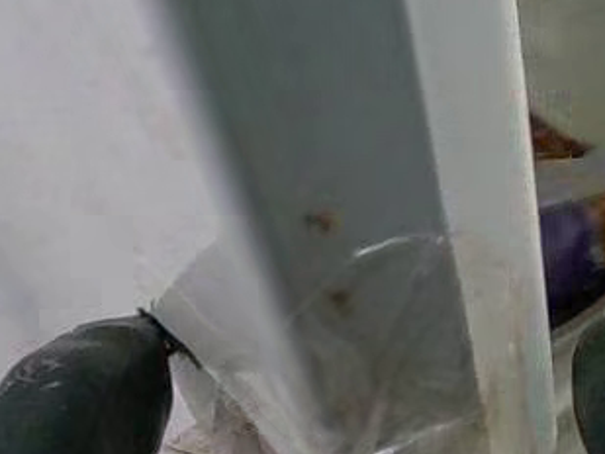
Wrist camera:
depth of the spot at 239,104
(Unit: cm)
It's roughly 6.4 centimeters from the lens.

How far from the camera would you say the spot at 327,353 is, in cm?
Depth: 7.2 centimeters.

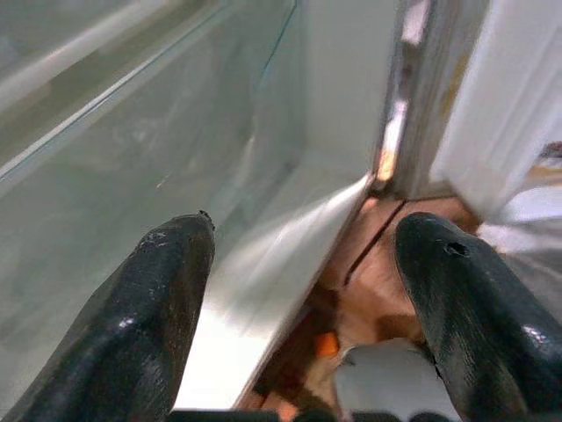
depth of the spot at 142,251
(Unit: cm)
It's roughly 7.1 centimeters from the lens.

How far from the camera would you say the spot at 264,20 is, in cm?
Depth: 26.3 centimeters.

